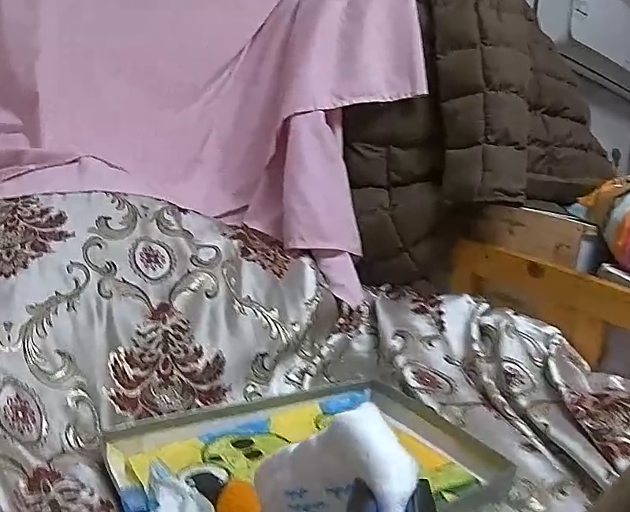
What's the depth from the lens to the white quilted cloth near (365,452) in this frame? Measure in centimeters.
Around 13.0 centimeters.
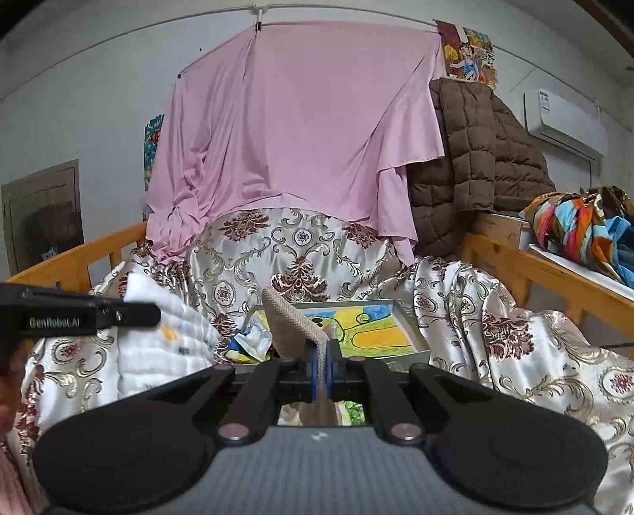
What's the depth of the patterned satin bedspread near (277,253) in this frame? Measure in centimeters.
Around 80.1 centimeters.
